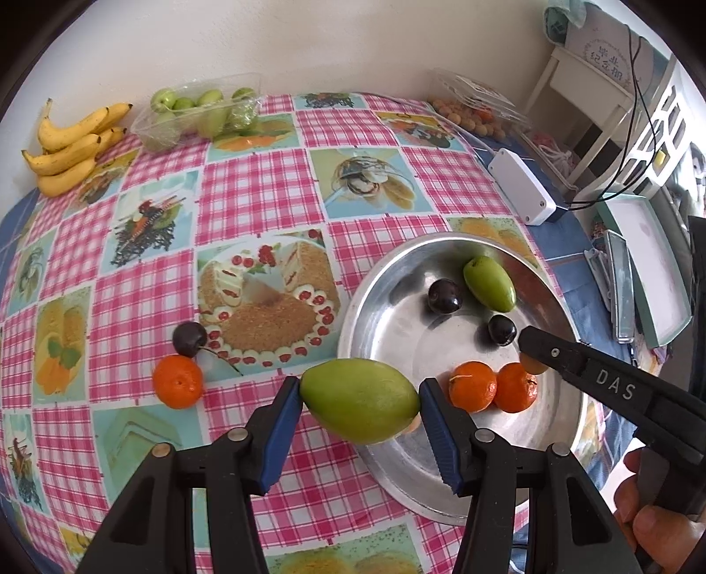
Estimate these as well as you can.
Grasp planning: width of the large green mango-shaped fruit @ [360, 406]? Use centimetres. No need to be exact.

5 cm

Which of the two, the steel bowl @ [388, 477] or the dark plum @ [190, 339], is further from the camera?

the dark plum

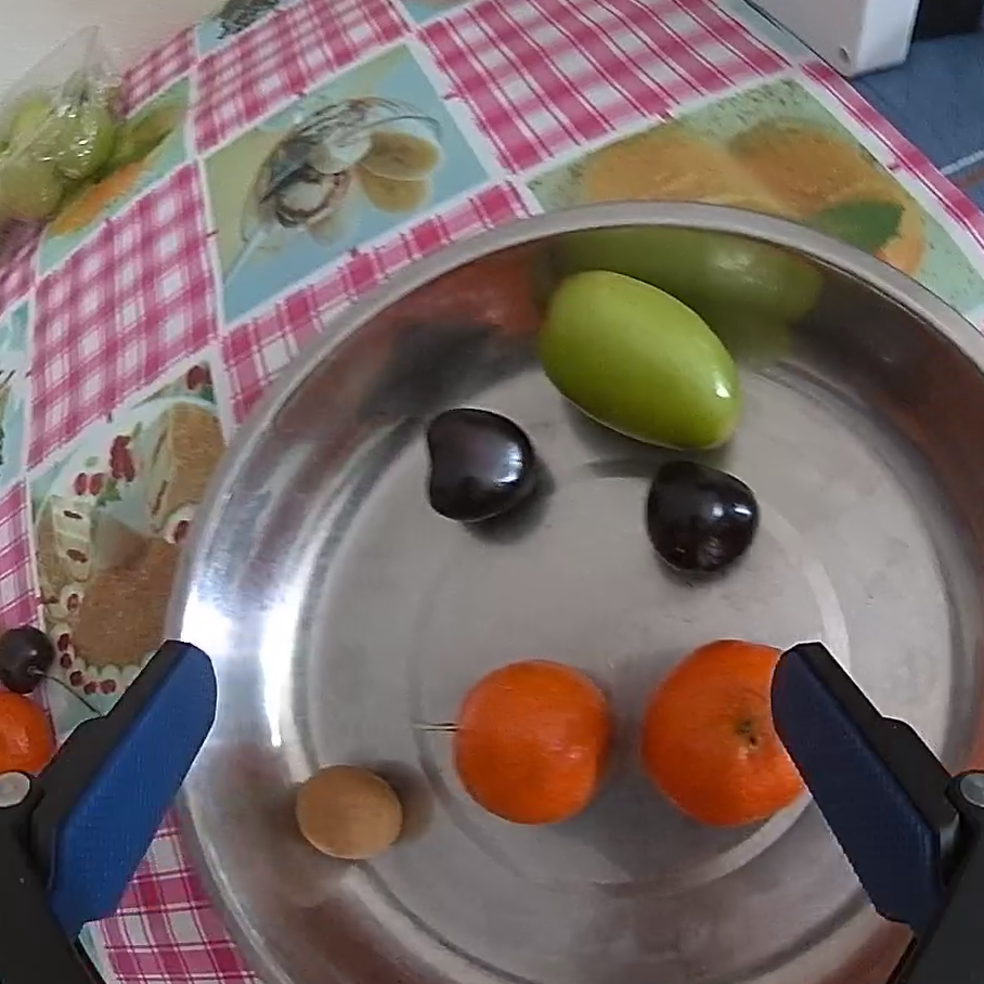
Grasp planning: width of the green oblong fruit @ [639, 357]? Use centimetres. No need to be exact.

4 cm

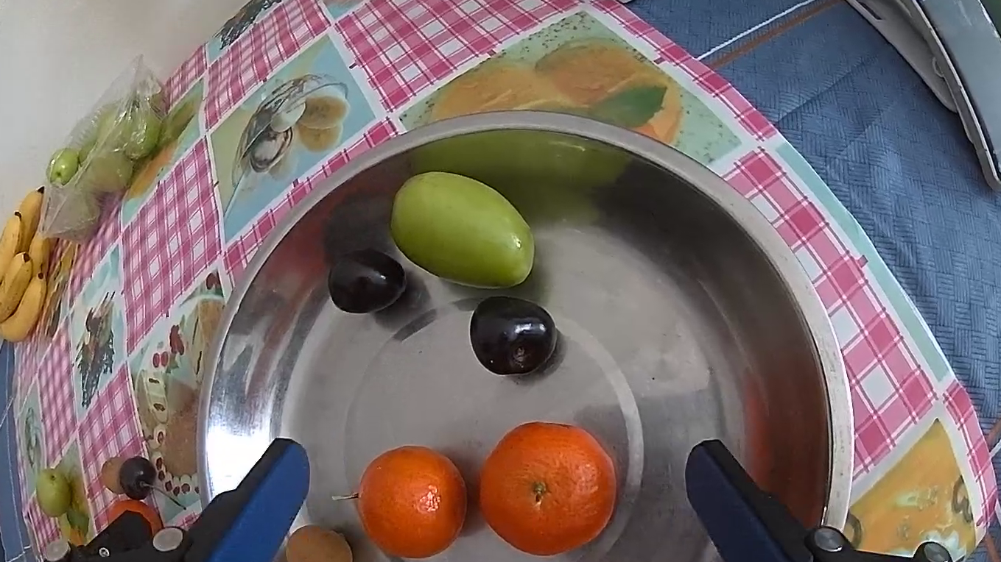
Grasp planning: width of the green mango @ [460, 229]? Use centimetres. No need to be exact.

4 cm

